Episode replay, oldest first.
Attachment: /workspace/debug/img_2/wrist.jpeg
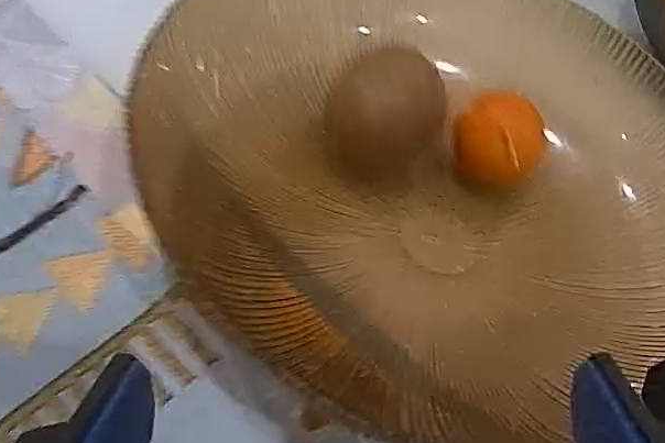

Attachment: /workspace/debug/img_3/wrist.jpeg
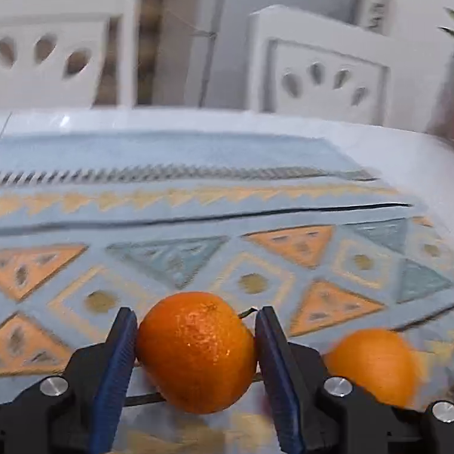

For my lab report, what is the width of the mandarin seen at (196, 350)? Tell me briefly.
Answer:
Somewhere near 0.036 m.
